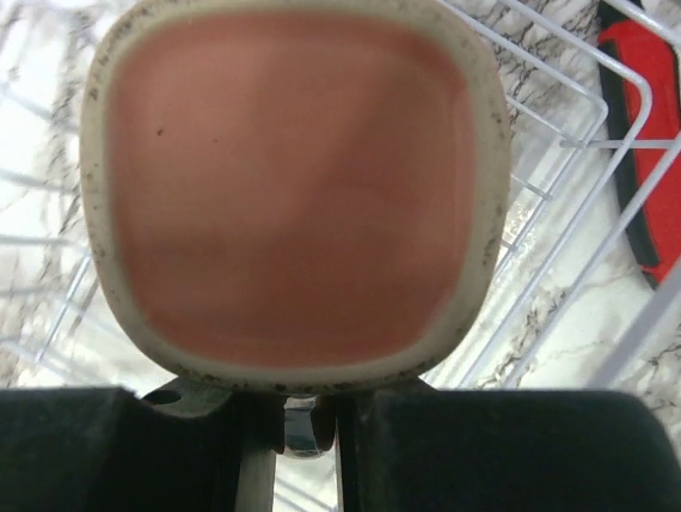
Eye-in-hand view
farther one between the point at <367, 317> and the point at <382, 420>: the point at <367, 317>
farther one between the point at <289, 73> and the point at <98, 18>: the point at <98, 18>
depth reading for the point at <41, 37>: 256 mm
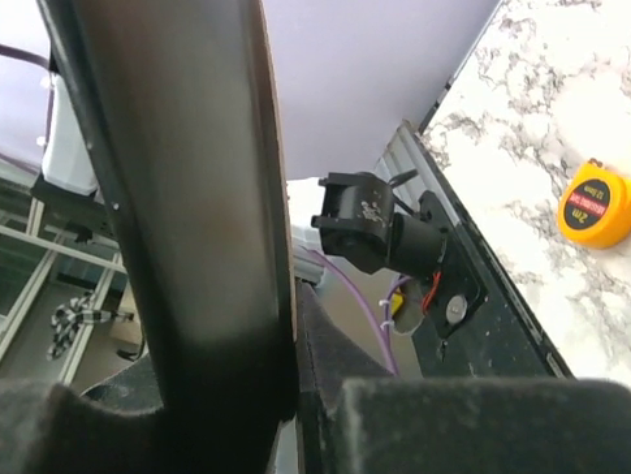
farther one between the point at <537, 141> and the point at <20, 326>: the point at <20, 326>
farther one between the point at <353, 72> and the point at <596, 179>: the point at <353, 72>
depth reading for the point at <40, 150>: 763 mm
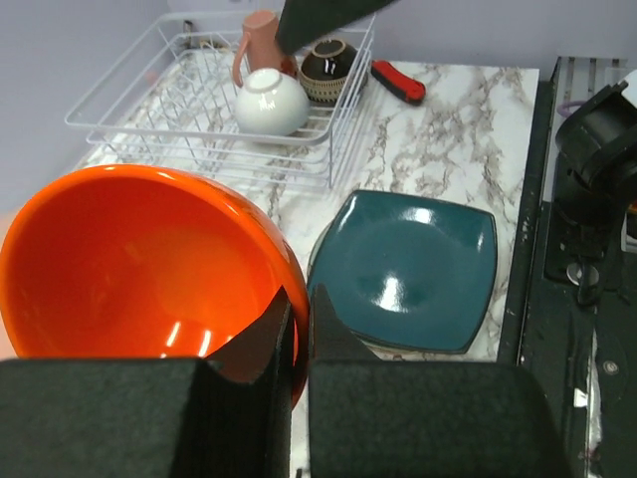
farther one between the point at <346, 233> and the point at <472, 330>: the point at <346, 233>
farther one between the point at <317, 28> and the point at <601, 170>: the point at <601, 170>
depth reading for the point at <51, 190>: 121 mm
